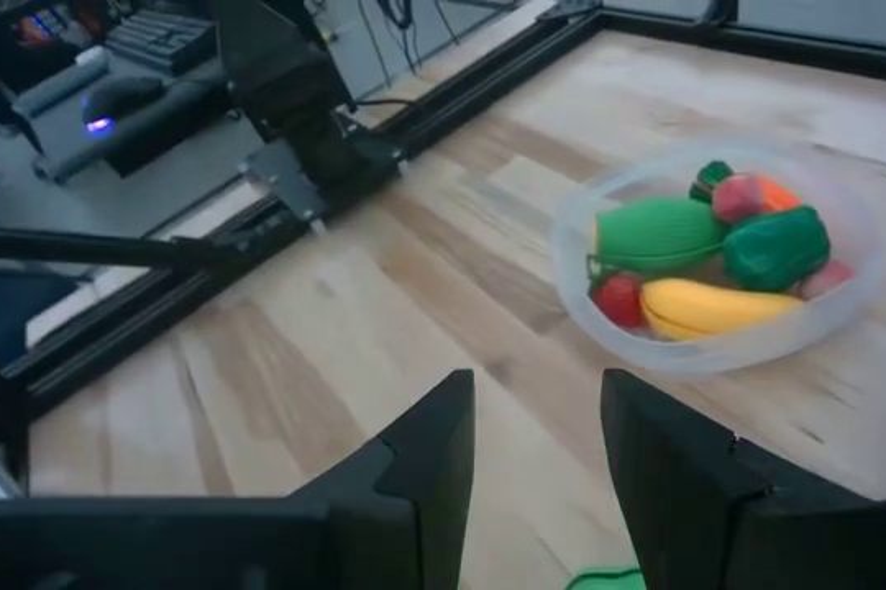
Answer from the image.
Which lateral side of the produce seen at column 693, row 310, as seen in the photo, are the fingertips on?
Answer:
left
Horizontally speaking, would a leftward step take the gripper away from the red strawberry seen at column 616, row 295? Yes or no?
Answer:
yes
Suppose the gripper extends 91mm forward. Do the fingertips end up short of the point level with the red strawberry seen at column 616, row 295? Yes or no?
Answer:
yes
Determine whether a 400mm forward translation of the gripper moves the fingertips beyond the point level with the produce seen at column 693, row 310. Yes or no?
Answer:
yes
